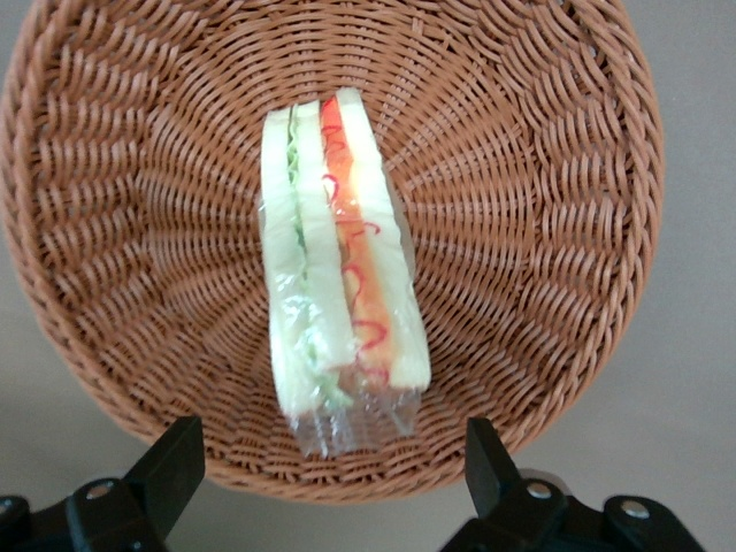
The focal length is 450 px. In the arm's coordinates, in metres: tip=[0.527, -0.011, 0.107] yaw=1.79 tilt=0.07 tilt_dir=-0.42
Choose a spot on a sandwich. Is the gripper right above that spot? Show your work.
Sandwich: pixel (340, 276)
Where the gripper would land: (338, 424)
Offset right in the picture ≈ 0.003 m
Offset up in the picture ≈ 0.057 m
Picture right, in the arm's axes = (cos(yaw), sin(yaw)) = (cos(1.79), sin(1.79)) = (-0.217, 0.976)
Picture up, in the arm's axes = (-sin(yaw), cos(yaw)) = (-0.976, -0.217)
Move = offset right × picture right + offset up × picture up = 0.003 × (-0.217, 0.976) + 0.057 × (-0.976, -0.217) = (-0.056, -0.009) m
Target = tip + move = (0.527, -0.011) + (-0.056, -0.009) = (0.471, -0.020) m
Length of the move = √((-0.056)² + (-0.009)²) = 0.057 m
Lined up (within 0.02 m)? 0.057 ≥ 0.02, so no
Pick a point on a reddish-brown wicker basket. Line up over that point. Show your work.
Reddish-brown wicker basket: pixel (127, 207)
Where the gripper would land: (338, 424)
Offset right in the picture ≈ -0.122 m
Offset up in the picture ≈ 0.074 m
Picture right, in the arm's axes = (cos(yaw), sin(yaw)) = (cos(1.79), sin(1.79)) = (-0.217, 0.976)
Picture up, in the arm's axes = (-sin(yaw), cos(yaw)) = (-0.976, -0.217)
Move = offset right × picture right + offset up × picture up = -0.122 × (-0.217, 0.976) + 0.074 × (-0.976, -0.217) = (-0.046, -0.135) m
Target = tip + move = (0.527, -0.011) + (-0.046, -0.135) = (0.481, -0.146) m
Length of the move = √((-0.046)² + (-0.135)²) = 0.143 m
Already lined up (within 0.02 m)? 0.143 ≥ 0.02, so no
